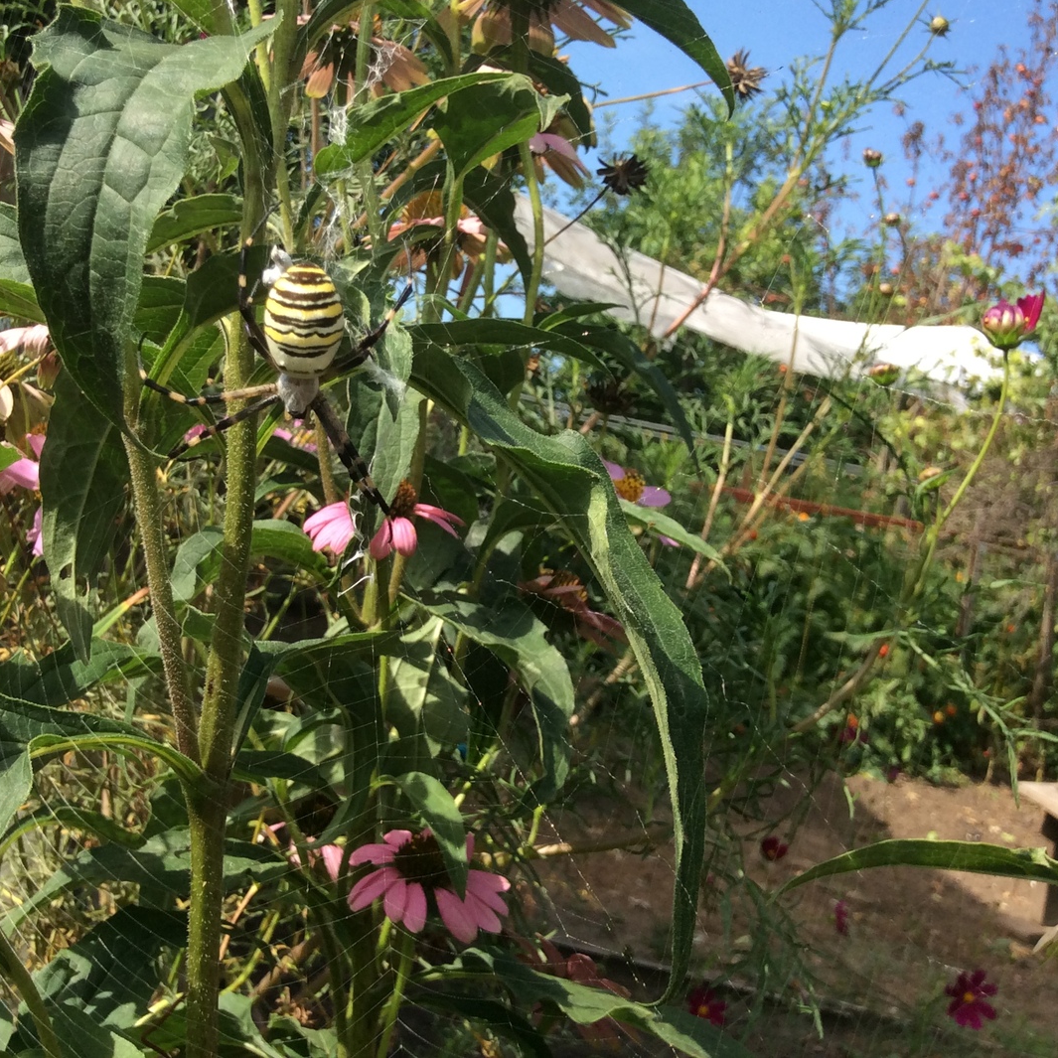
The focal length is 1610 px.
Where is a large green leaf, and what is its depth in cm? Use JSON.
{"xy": [621, 588], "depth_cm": 24.1}
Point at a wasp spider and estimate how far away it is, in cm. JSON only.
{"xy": [293, 359], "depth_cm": 25.7}
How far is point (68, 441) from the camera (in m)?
0.286
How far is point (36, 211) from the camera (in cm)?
22.5
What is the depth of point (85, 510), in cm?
29.0
